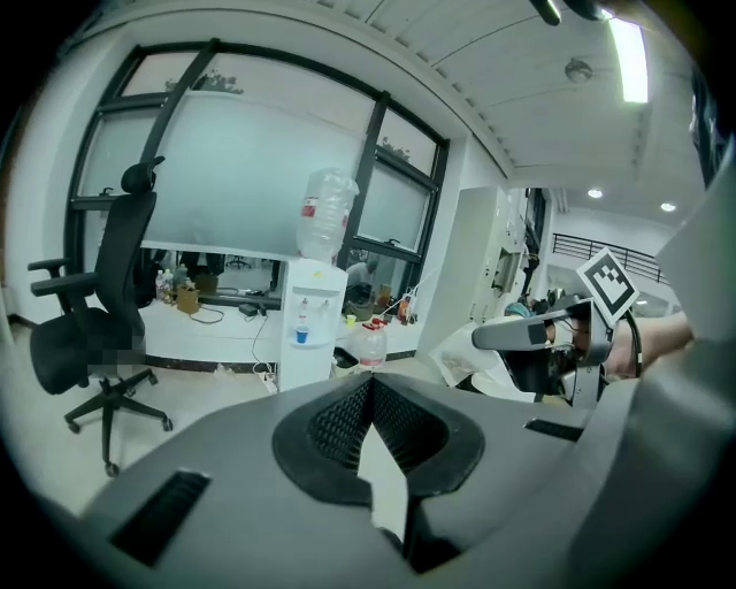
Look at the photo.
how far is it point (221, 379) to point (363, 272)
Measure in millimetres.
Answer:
1524 mm
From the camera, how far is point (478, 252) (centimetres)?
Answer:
137.4 cm
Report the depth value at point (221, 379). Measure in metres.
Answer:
0.887 m
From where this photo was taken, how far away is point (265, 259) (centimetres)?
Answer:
132.5 cm
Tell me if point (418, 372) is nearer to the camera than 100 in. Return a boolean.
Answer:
true
